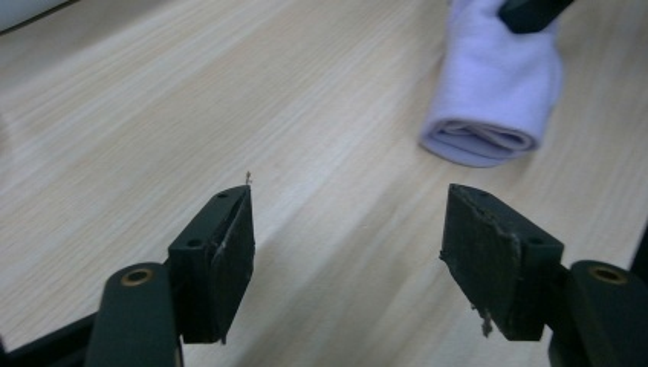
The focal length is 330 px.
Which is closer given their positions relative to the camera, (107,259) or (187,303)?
(187,303)

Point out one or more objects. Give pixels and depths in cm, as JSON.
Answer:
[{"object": "sock", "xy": [494, 98], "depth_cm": 12.6}]

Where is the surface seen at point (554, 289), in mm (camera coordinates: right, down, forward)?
(46, 21, 65)

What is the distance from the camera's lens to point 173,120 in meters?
0.142

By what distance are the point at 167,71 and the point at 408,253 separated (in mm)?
134

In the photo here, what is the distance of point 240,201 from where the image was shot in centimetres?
8.8

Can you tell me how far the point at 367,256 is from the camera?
0.122 meters

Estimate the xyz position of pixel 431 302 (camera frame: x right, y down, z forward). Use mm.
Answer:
(38, 42, 116)

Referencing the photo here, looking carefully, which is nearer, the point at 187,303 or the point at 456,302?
the point at 187,303

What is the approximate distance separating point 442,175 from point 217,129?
0.318ft

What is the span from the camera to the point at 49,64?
0.151 m

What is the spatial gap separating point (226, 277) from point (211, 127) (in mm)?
85

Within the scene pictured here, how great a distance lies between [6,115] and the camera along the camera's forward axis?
0.139 metres

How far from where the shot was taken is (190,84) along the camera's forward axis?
0.151 metres

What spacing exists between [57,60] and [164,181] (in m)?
0.086

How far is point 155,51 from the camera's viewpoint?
0.518 ft

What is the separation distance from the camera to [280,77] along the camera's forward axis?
0.510ft

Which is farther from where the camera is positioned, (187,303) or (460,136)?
(460,136)
